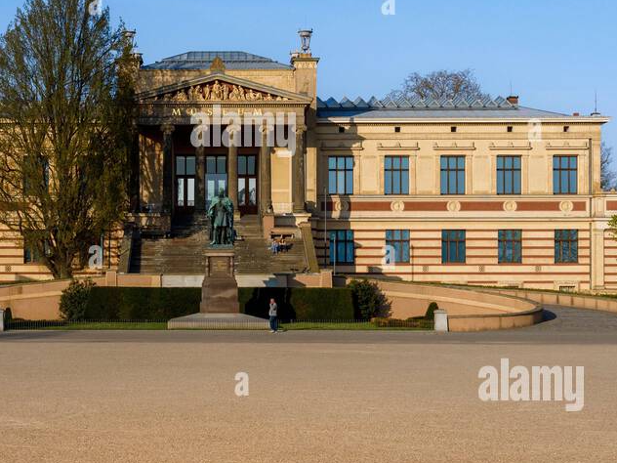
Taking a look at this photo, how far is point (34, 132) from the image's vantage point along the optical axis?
59.8 meters

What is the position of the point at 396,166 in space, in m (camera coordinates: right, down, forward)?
(5.75, -4.26, 74.40)

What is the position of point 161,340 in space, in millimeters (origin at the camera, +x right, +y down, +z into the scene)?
(-5006, 3701, 38593)

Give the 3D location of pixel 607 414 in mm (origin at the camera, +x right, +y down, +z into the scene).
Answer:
(4750, 2903, 18529)

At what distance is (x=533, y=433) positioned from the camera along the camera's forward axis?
54.1 ft

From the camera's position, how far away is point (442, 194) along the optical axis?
243 feet

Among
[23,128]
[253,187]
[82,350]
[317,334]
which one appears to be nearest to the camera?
[82,350]

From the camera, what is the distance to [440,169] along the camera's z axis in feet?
244

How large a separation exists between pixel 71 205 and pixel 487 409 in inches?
1717

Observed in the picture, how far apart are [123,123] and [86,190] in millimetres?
5765

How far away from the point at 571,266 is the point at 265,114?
22.4m

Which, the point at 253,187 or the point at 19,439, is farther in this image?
the point at 253,187

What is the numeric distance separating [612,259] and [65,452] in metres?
63.4

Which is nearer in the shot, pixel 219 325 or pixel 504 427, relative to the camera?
pixel 504 427

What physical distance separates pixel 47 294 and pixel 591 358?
111 ft

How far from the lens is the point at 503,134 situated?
2909 inches

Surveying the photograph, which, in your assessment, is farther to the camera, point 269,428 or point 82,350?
point 82,350

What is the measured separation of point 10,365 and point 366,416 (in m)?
12.5

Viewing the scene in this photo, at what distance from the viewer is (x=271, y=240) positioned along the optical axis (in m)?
63.0

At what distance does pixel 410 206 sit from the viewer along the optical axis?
73.6 metres

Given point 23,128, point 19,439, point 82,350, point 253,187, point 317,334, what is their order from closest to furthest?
point 19,439 < point 82,350 < point 317,334 < point 23,128 < point 253,187

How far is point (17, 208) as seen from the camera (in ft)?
198

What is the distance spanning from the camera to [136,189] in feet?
227
